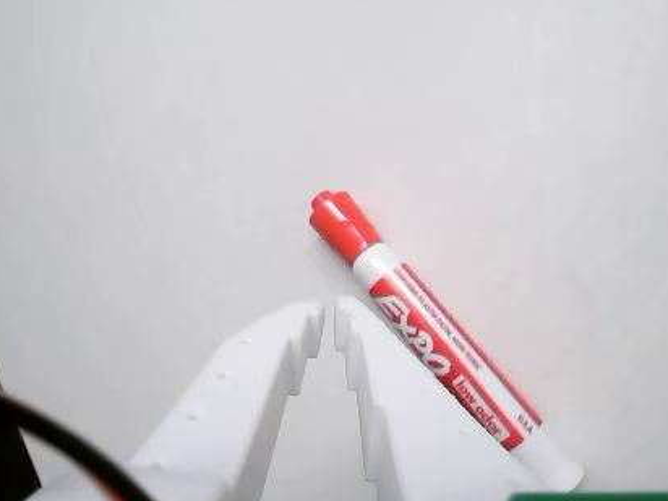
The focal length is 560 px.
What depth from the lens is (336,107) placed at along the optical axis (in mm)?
221

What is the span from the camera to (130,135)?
260 mm

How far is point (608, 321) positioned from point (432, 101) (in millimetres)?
95

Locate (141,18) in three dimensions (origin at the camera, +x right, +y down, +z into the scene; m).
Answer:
(-0.091, -0.110, 0.260)

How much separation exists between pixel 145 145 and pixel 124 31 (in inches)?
2.30

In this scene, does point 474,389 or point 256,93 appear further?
point 256,93

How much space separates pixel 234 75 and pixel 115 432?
170 millimetres

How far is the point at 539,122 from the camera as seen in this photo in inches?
7.59

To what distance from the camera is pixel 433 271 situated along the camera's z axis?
0.20 meters

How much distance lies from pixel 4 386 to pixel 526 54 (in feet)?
0.95

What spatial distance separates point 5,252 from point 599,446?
28.2 cm

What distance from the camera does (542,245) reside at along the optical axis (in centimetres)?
19.2

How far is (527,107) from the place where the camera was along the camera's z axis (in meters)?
0.19

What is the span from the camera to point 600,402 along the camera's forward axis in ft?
0.61

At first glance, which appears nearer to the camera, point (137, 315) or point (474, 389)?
point (474, 389)

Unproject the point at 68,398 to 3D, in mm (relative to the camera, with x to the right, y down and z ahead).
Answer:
(-128, 71, 267)

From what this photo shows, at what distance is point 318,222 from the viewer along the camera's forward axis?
0.20 m

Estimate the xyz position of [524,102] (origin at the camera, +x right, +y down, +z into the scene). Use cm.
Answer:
(6.5, -5.0, 19.5)

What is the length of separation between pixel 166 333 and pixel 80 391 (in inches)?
2.28

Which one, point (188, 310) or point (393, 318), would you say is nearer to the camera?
point (393, 318)

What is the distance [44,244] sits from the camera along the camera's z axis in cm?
27.8
